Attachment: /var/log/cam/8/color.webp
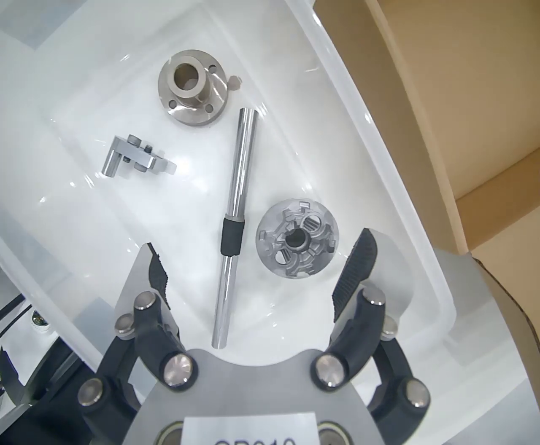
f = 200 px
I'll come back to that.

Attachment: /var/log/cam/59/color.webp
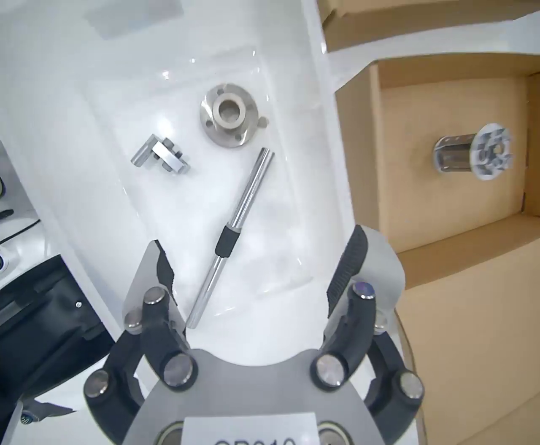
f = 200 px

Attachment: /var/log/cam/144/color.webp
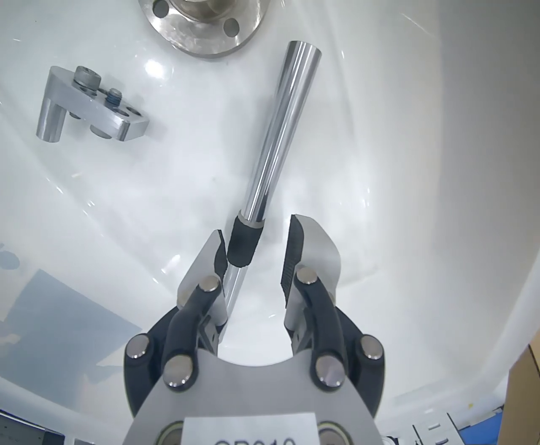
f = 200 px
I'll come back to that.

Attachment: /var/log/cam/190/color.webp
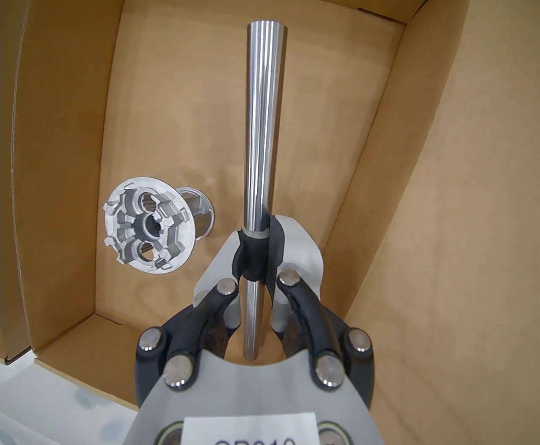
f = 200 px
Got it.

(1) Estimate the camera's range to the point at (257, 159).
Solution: around 99 mm
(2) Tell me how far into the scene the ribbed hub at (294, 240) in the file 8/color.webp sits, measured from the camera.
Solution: around 150 mm
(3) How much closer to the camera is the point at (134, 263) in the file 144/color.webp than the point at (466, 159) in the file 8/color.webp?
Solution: 30 mm
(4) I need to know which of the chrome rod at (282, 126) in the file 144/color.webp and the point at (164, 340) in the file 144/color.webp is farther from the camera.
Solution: the chrome rod at (282, 126) in the file 144/color.webp
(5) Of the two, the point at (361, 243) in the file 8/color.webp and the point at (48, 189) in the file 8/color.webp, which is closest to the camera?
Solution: the point at (361, 243) in the file 8/color.webp
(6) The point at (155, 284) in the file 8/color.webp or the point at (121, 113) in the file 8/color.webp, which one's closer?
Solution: the point at (155, 284) in the file 8/color.webp
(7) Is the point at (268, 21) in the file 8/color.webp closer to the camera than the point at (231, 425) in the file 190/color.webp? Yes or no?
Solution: no
